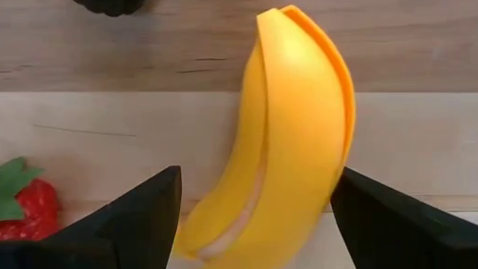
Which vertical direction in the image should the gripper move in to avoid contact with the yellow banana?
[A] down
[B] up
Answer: [A]
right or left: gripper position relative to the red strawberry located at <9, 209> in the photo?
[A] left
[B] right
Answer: [B]
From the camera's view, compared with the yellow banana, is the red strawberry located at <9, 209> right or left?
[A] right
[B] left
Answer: [B]
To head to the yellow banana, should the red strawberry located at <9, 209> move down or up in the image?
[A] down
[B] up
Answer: [B]
